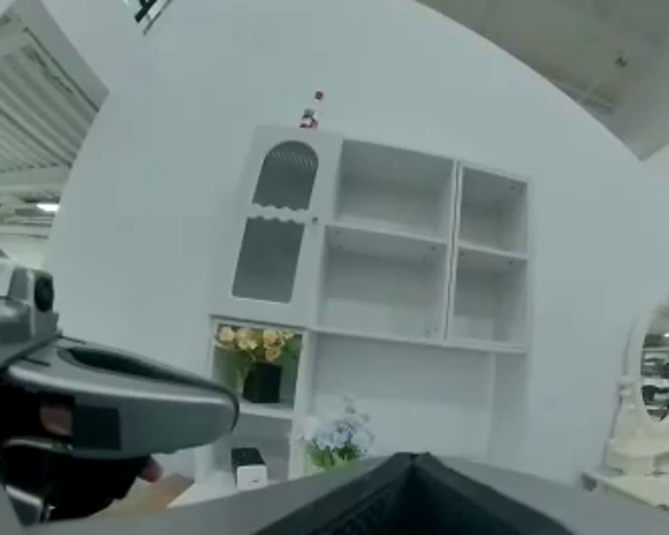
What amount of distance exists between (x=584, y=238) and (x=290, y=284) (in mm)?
1322

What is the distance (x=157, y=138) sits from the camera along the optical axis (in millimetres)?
1308

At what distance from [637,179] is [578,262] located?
84.4 cm

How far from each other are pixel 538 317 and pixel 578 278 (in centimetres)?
30.4

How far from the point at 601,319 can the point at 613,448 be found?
2.037 feet

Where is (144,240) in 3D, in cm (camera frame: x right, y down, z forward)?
(-75.3, -11.8, 118.5)

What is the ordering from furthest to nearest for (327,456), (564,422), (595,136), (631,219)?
1. (595,136)
2. (631,219)
3. (564,422)
4. (327,456)

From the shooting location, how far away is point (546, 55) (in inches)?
134.63

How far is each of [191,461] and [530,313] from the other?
1.256 metres

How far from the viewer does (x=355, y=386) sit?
1.052 m

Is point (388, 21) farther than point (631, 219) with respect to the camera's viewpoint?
Yes

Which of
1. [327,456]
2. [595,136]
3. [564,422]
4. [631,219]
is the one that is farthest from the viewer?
[595,136]

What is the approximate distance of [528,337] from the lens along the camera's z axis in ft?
2.686

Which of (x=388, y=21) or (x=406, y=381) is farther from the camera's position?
(x=388, y=21)

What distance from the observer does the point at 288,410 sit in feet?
2.825

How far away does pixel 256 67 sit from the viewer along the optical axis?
1393mm

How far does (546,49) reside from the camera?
333.8cm

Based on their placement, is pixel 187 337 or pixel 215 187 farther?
pixel 215 187

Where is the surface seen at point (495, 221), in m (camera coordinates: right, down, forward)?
(0.668, -0.209, 1.164)

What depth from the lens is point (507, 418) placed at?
2.788ft

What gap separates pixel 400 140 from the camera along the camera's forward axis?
1258 mm

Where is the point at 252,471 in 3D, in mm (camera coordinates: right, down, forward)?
(-260, 564, 772)

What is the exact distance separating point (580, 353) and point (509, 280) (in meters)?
0.525
